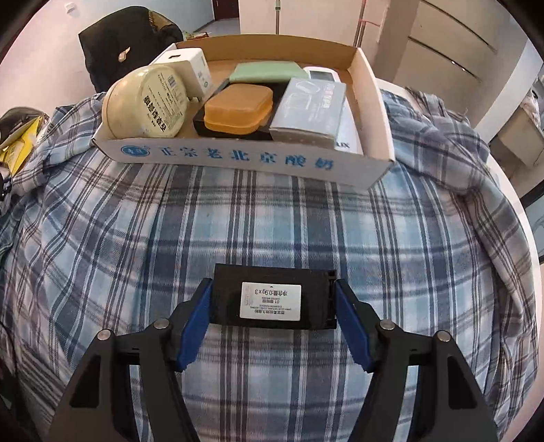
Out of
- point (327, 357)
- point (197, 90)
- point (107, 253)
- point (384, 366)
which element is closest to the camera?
point (384, 366)

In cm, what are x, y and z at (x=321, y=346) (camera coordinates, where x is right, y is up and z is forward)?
(3.0, -7.5, 10.9)

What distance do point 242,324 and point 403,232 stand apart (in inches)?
5.09

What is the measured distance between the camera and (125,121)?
114mm

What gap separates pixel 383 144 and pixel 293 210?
0.08 metres

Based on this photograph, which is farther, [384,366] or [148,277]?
[148,277]

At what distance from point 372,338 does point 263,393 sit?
0.259ft

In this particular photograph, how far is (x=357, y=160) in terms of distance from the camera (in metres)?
0.12

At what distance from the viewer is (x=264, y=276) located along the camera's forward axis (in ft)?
0.36

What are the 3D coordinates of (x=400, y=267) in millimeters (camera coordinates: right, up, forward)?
(91, -32, 128)

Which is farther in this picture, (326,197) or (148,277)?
(326,197)

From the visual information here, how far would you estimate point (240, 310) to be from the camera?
0.335 feet

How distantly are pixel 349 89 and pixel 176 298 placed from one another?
0.26 metres

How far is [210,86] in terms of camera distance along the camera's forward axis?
168mm

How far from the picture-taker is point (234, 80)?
154 mm

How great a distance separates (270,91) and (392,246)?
14.8cm

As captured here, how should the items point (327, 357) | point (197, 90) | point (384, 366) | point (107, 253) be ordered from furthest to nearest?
point (197, 90)
point (107, 253)
point (327, 357)
point (384, 366)

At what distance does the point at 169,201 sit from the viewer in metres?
0.15

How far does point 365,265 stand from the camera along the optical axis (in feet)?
0.42

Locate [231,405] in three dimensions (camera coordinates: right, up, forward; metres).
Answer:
(-0.025, -0.113, 0.091)

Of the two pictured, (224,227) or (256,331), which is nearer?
(256,331)

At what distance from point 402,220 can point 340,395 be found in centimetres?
13.3

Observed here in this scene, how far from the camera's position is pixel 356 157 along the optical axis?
118 mm
